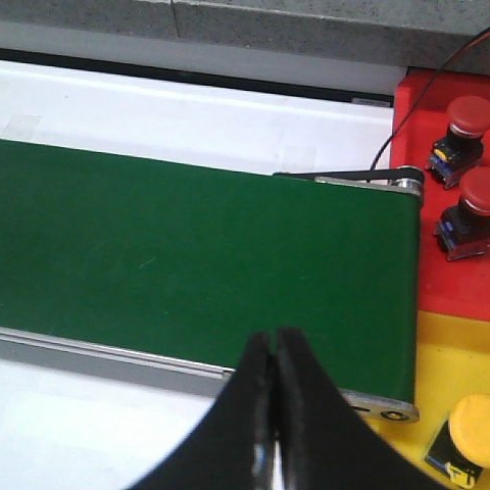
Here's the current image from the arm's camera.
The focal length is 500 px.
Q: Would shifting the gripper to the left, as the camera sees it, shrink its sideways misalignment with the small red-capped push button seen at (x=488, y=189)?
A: no
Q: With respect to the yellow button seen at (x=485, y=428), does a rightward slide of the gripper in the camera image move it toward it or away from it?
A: toward it
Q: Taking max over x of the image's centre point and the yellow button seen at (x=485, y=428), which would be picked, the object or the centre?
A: the object
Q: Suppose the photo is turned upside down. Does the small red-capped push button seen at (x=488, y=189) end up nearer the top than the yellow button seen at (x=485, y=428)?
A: no
